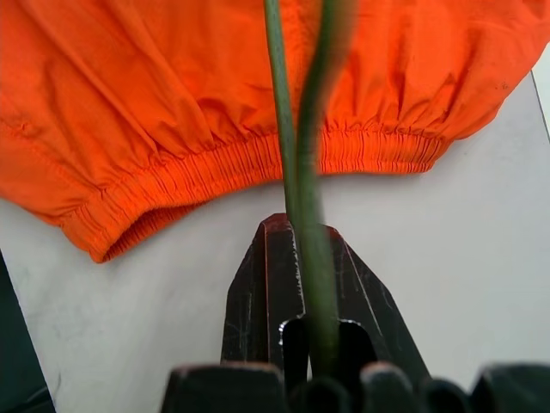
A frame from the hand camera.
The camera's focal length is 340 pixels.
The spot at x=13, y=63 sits 14.8cm from the camera.
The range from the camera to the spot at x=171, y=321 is 17.9cm.
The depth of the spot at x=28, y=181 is 14.4cm.
